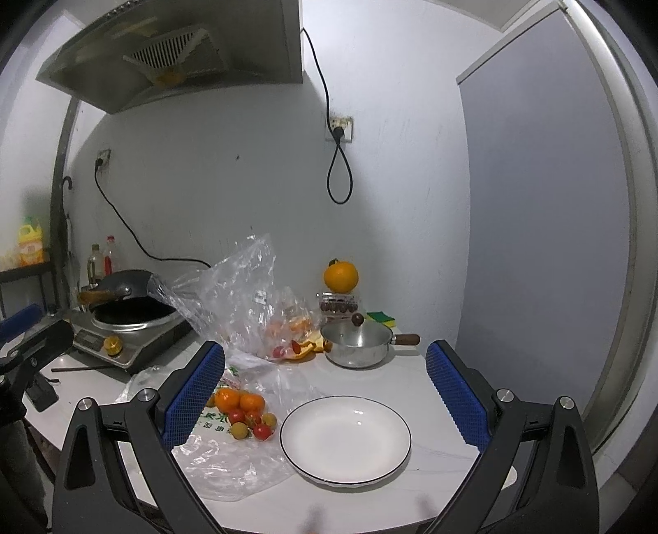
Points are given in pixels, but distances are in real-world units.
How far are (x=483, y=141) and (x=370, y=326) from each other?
1.838 ft

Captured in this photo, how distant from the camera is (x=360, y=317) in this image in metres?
0.55

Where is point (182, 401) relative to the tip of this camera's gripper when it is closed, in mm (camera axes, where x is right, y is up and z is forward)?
(-50, -9, -61)

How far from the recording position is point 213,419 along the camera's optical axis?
12.74 inches

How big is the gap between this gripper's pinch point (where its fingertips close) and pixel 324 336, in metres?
0.43

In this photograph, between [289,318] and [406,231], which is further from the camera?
[406,231]

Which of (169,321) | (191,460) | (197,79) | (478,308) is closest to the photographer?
(191,460)

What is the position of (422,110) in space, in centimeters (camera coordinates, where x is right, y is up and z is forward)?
(35.7, 57.8, 74.4)

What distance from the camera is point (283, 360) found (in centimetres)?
54.0

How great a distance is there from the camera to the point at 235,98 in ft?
2.32

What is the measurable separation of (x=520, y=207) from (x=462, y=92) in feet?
1.32

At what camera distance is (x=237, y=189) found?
0.76 meters

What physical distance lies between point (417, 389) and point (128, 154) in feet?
3.96

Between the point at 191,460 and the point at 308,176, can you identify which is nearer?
the point at 191,460

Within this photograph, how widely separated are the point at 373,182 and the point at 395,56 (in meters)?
0.57

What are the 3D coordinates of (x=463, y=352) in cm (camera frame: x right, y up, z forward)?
(39.4, -23.7, 61.3)

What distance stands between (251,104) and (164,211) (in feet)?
1.58

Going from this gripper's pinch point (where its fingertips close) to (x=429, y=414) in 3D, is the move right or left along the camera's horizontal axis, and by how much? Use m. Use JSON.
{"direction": "right", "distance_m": 0.176}

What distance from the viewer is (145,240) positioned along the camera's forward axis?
75.6 cm

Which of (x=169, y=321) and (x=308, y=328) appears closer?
(x=169, y=321)

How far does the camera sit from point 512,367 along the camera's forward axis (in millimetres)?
421

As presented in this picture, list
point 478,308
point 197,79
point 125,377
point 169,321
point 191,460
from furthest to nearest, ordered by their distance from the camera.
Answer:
point 197,79
point 478,308
point 169,321
point 125,377
point 191,460

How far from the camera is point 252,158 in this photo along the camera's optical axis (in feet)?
2.44

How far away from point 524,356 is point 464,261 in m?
0.49

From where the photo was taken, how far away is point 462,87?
514mm

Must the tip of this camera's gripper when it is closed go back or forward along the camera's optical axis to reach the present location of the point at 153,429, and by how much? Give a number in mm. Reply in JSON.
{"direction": "back", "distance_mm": 80}

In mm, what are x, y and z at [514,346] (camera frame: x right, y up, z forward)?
(418, -173, 423)
